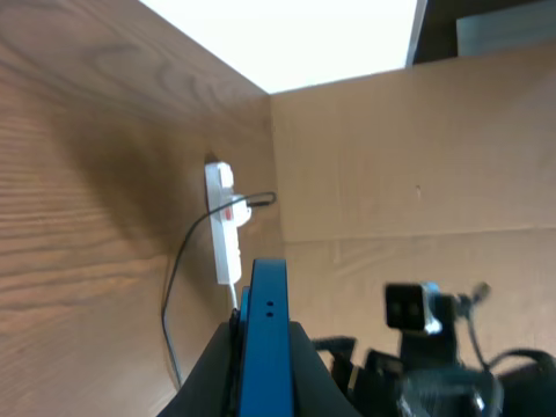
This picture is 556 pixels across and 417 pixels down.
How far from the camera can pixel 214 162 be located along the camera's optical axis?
0.672 meters

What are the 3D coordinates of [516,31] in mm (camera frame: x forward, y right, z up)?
(1706, 1058, 788)

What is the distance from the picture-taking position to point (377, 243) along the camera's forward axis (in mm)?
954

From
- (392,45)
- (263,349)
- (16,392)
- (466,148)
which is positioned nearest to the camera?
(263,349)

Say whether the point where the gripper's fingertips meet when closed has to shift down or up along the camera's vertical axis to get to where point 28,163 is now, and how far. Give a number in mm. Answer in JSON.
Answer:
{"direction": "up", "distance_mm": 71}

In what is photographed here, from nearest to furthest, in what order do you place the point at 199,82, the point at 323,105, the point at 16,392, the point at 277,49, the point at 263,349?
the point at 263,349 → the point at 16,392 → the point at 199,82 → the point at 277,49 → the point at 323,105

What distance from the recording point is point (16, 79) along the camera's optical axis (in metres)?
0.302

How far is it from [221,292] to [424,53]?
2.351 ft

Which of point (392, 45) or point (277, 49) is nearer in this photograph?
point (277, 49)

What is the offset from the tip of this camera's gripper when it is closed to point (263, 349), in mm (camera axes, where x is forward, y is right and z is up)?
(-20, 2, 6)

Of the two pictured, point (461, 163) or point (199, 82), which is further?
point (461, 163)

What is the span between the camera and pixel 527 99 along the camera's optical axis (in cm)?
83.1

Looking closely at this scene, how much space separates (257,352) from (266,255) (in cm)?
84.5

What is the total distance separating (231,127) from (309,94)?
31.4cm

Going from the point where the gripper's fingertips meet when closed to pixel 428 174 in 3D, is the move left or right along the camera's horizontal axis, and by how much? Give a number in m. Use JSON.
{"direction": "right", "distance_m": 0.359}

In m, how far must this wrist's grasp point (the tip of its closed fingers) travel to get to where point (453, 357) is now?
0.275

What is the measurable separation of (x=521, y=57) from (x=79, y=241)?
93.4 cm

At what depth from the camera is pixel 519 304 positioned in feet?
2.856

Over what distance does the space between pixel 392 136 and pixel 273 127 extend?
0.305 meters

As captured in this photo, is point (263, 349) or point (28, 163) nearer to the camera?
point (263, 349)

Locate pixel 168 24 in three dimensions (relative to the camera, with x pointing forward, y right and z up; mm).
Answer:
(549, -163, 272)

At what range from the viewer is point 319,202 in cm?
99.2

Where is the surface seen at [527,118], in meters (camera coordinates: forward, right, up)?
(0.833, 0.541, 0.195)

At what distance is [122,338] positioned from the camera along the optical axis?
40.1 cm

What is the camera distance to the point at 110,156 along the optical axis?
1.333 ft

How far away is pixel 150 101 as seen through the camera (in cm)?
48.7

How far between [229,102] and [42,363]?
581 millimetres
